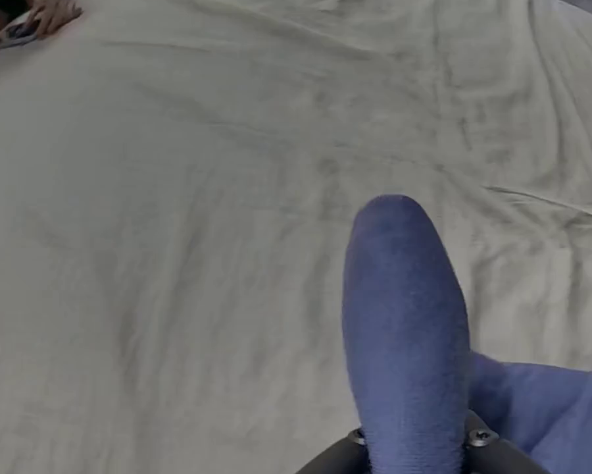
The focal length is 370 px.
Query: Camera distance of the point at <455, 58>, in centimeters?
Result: 43.0 cm
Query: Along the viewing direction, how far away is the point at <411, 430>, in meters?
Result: 0.075 m
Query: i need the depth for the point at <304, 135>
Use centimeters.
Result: 34.3 cm
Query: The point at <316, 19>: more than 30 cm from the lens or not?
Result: yes
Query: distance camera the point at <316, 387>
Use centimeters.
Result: 22.9 cm
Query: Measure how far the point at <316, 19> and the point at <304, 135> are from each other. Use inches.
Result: 9.4 in
